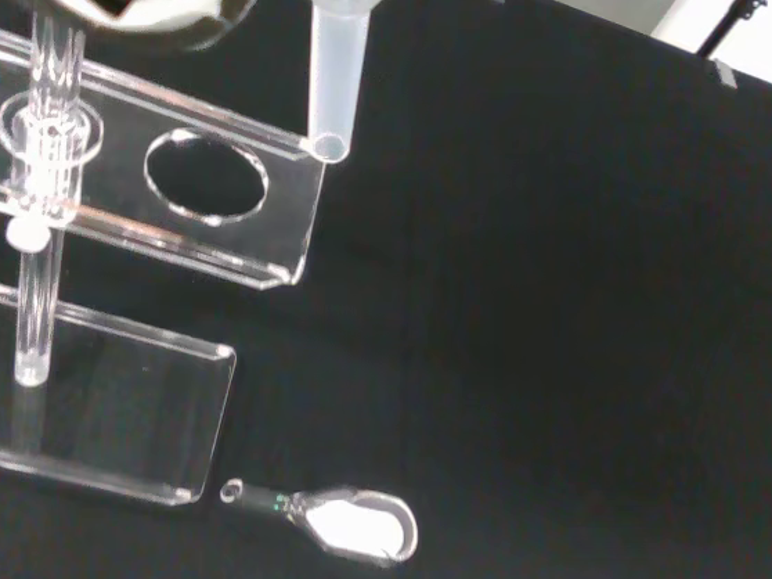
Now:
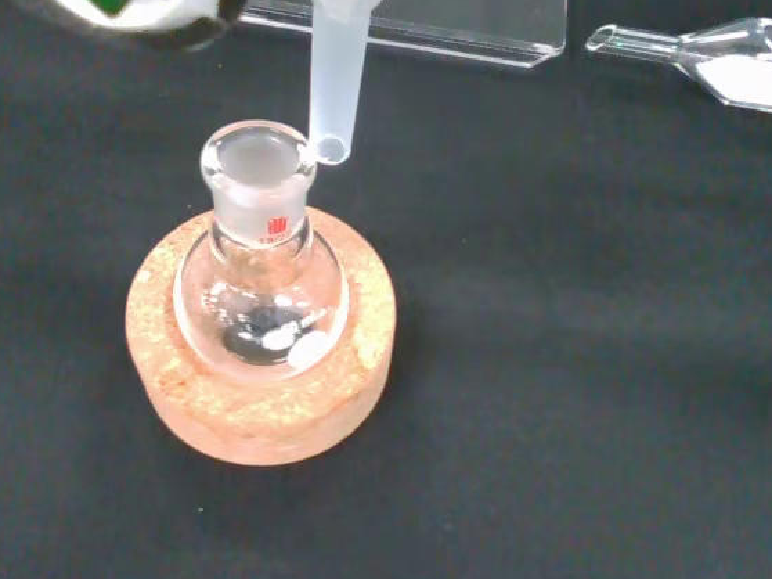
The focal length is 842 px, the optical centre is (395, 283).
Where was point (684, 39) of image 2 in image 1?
[295, 496]
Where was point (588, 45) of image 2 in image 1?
[222, 494]
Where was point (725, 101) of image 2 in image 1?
[324, 547]
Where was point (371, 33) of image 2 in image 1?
[34, 473]
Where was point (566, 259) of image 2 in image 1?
out of view
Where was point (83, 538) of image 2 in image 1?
out of view
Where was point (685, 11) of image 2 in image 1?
[313, 449]
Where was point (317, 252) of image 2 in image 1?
out of view
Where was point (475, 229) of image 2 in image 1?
out of view
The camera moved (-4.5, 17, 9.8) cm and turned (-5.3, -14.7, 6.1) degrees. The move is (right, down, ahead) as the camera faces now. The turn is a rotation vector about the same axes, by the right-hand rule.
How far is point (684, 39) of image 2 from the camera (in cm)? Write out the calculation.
In image 1: (295, 496)
Lens distortion: small
Corrected for the turn = (295, 496) rotated by (5.3, 14.7, -6.1) degrees = (531, 413)
Disparity in y = 413 - 39 = 374 px
Pixels from centre = 413 - 283 = 130 px
Depth = (focal length · move down - pixels from centre · move ahead) / disparity = (842 · 17 - 130 · 9.8) / 374 = (14314 - 1274) / 374 = 13040 / 374 = 34.9 cm
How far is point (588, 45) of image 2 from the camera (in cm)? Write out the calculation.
In image 1: (222, 494)
Lens distortion: small
Corrected for the turn = (222, 494) rotated by (5.3, 14.7, -6.1) degrees = (460, 415)
Disparity in y = 415 - 45 = 370 px
Pixels from centre = 415 - 283 = 132 px
Depth = (focal length · move down - pixels from centre · move ahead) / disparity = (842 · 17 - 132 · 9.8) / 370 = (14314 - 1293.6) / 370 = 13020.4 / 370 = 35.2 cm
